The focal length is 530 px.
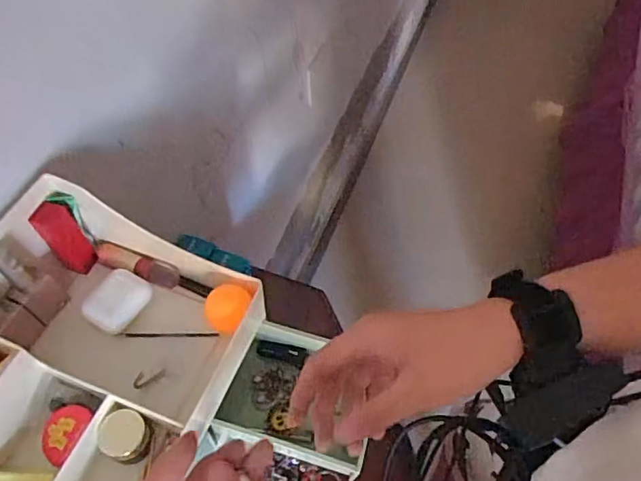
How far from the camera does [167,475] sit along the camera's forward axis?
0.784ft

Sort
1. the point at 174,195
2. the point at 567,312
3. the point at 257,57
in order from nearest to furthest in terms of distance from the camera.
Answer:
the point at 567,312
the point at 174,195
the point at 257,57

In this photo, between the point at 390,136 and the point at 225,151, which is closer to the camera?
the point at 225,151

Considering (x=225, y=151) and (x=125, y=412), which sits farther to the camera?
(x=225, y=151)

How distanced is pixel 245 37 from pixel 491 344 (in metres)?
0.571

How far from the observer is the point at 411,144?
2.009 m

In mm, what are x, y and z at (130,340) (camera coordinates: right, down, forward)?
(-157, 82, 437)

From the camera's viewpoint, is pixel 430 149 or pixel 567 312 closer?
pixel 567 312

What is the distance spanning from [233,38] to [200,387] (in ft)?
1.570

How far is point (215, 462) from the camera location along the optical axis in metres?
0.244

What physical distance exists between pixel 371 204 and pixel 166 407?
1700mm

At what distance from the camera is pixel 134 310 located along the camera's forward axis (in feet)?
1.422

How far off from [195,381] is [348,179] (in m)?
1.211

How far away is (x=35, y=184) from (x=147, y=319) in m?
0.139

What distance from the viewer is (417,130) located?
199.3 centimetres

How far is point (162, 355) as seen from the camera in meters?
0.428

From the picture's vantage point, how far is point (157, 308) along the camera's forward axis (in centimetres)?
45.1

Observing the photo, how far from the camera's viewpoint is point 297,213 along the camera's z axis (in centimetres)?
121.1

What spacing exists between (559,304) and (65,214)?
37.6 cm

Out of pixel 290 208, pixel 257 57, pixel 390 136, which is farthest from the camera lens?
pixel 390 136

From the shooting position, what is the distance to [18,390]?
1.249ft

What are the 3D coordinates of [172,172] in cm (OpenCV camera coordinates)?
(-19.1, -8.7, 68.2)

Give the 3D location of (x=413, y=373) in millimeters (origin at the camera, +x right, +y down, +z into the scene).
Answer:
(56, 80, 320)
